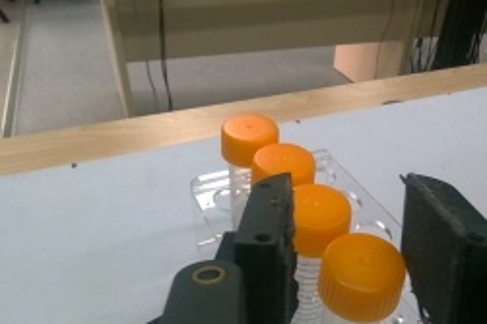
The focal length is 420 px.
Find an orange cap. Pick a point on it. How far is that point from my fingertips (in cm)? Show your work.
Where the fingertips would meet: at (344, 211), depth ~ 11.2 cm
Orange cap: at (361, 276), depth ~ 9.8 cm
Ahead = object depth - fingertip depth = 9.8 - 11.2 = -1.4 cm
Right of the fingertips ~ 0.3 cm
Down from the fingertips ~ 1.5 cm
Distance = sqrt(ahead**2 + right**2 + down**2) = sqrt((-1.4)**2 + 0.3**2 + 1.5**2) = 2.1 cm
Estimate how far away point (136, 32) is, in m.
1.349
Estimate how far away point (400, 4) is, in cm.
166.8
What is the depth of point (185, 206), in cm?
30.1
